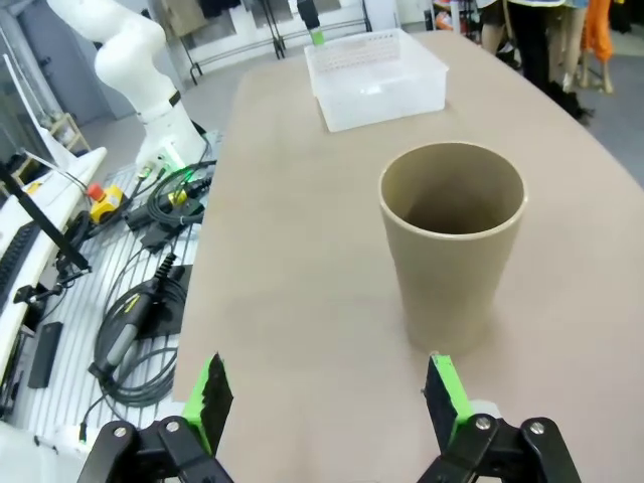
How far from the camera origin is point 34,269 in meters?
0.670

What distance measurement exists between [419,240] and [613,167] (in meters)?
0.412

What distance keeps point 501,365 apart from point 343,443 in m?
0.143

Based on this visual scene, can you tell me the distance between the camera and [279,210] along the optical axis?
45.6 centimetres

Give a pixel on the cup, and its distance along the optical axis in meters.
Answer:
(453,243), 0.173 meters

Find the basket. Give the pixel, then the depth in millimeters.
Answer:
[377,106], 528 millimeters

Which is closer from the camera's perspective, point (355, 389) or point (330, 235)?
point (355, 389)

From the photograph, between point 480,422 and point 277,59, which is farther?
point 277,59

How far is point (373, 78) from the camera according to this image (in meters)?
0.667

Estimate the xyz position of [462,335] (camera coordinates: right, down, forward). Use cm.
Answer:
(10.2, 6.3, 25.7)

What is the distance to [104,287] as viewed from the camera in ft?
2.154

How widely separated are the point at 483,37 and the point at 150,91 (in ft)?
6.927

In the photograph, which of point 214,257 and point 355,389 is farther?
point 214,257

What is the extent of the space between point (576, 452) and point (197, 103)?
11.287 feet

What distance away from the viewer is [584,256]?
31.1 centimetres

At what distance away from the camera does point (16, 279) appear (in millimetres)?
660

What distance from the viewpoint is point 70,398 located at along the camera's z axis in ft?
1.616

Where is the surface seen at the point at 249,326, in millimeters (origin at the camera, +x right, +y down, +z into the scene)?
(-76, 74, 351)

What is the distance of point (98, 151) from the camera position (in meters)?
1.011
